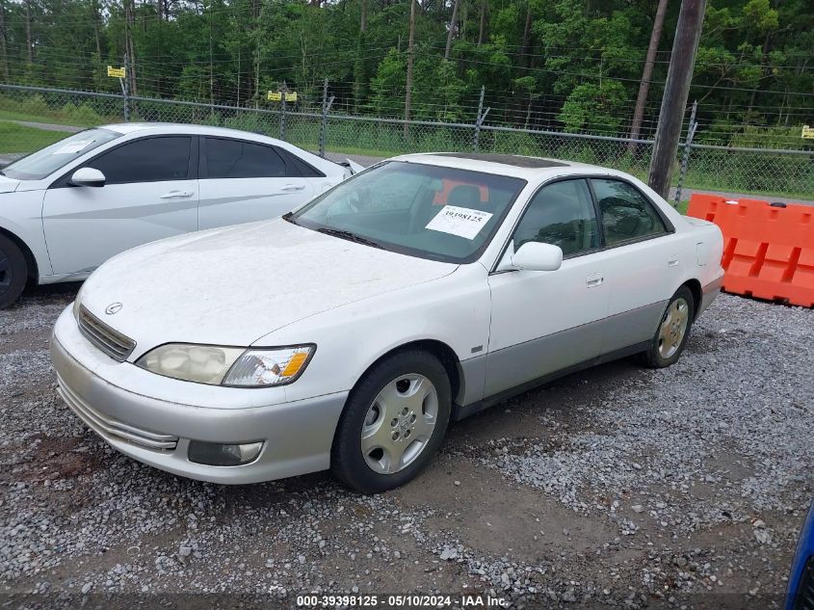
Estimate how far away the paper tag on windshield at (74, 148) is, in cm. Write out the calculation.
Endpoints: (53, 153), (92, 141)
True size ≈ 35.2 cm
Size in pixels = √((92 - 53)² + (153 - 141)²) = 41 px
Focal length ≈ 660 px
Distance = focal length × true size / size in pixels = 660 × 35.2 / 41 = 566.6 cm
